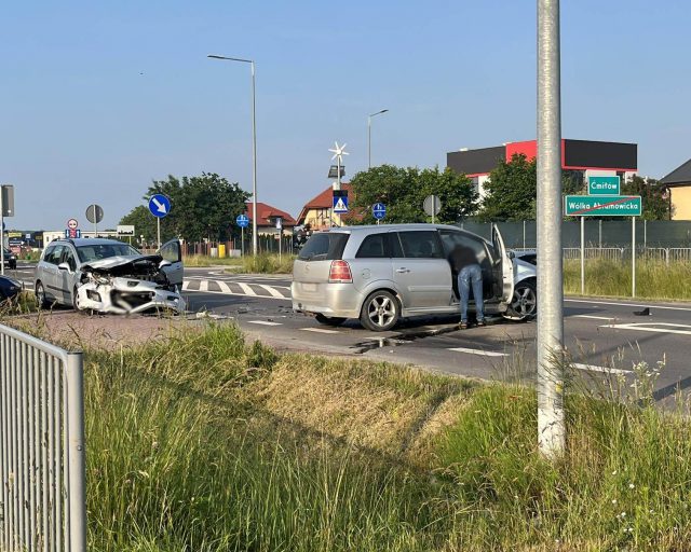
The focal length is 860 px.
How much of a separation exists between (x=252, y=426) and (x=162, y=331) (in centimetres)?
253

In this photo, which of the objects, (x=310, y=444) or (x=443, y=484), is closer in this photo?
(x=443, y=484)

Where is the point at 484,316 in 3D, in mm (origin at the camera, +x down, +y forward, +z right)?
(675, 14273, 2314)

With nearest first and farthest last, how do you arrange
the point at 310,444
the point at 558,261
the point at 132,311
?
the point at 558,261 < the point at 310,444 < the point at 132,311

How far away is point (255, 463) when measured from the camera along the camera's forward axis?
5297 millimetres

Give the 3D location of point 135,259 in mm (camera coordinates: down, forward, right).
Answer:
(-304, 15555, -3817)

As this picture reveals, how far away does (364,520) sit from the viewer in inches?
183

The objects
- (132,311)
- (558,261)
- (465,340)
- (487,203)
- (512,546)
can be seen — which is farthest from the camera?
(487,203)

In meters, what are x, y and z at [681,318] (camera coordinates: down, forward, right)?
(0.78, 15.62, 6.14)

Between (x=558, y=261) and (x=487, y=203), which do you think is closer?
(x=558, y=261)

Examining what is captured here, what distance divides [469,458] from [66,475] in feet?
10.4

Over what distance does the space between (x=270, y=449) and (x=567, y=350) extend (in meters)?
2.22

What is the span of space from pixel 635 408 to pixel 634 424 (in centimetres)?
17

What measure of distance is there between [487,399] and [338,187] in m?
28.1

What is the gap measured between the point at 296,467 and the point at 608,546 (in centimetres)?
189

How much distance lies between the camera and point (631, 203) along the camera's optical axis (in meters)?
22.3

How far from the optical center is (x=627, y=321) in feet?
48.0

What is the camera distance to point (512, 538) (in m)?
4.36

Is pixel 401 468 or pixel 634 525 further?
pixel 401 468

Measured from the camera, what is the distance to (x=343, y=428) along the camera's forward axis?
7.27m

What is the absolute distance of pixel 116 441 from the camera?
455 centimetres

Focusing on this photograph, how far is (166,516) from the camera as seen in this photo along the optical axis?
4.23 meters

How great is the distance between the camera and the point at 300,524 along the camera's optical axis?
14.5 ft
